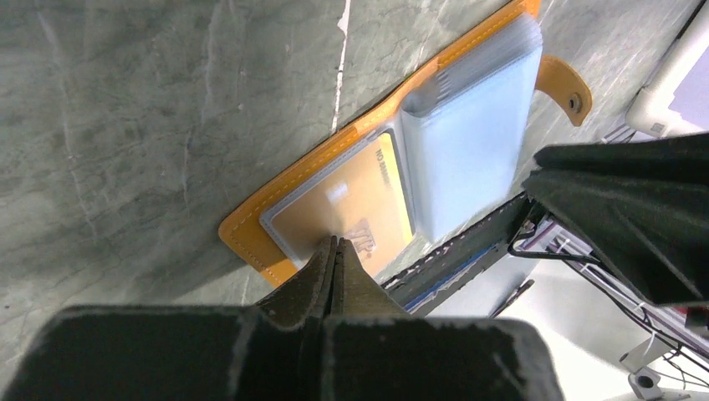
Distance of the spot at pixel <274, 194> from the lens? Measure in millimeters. 121 millimeters, roughly.
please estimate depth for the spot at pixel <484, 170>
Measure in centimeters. Somewhere near 16.9 centimeters.
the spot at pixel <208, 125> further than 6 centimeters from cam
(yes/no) yes
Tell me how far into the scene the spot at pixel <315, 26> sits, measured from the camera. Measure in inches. Its depth is about 3.8 inches.
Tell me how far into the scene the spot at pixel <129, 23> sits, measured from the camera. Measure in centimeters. Its depth is about 6.9 centimeters.
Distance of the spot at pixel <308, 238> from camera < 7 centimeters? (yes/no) no
